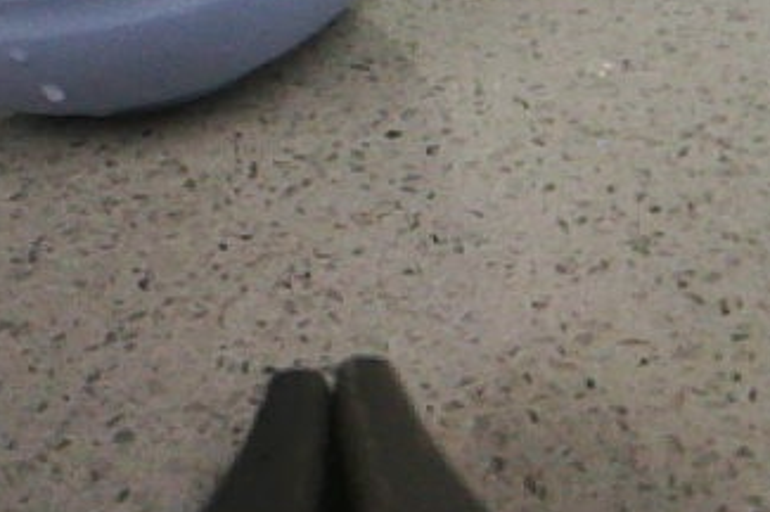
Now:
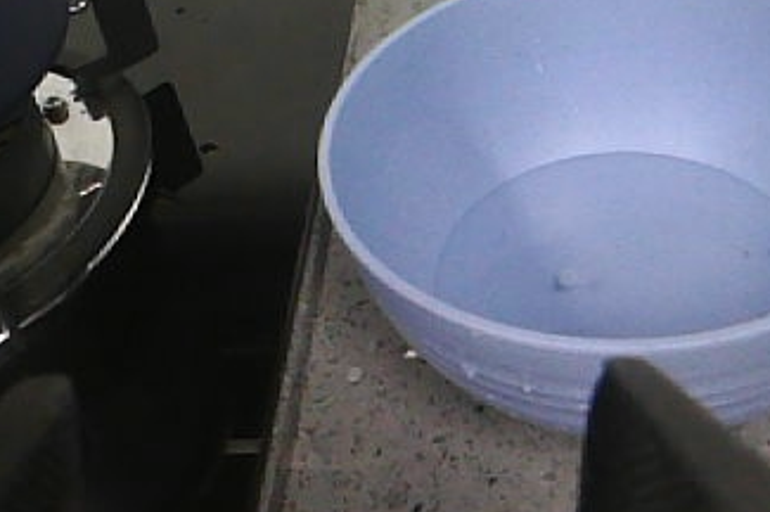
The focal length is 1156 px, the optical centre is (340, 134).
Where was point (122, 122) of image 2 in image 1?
out of view
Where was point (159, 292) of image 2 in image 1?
out of view
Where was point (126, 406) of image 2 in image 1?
out of view
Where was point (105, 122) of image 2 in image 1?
out of view
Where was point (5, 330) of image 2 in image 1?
out of view
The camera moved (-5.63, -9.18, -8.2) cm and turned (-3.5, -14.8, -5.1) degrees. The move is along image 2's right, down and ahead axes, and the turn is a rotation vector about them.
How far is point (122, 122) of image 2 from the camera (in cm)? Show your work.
Same point in image 1: out of view, so can't triangulate
Depth by eye ≈ 42.7 cm
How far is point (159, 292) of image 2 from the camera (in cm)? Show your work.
Same point in image 1: out of view, so can't triangulate
Depth by eye ≈ 36.9 cm
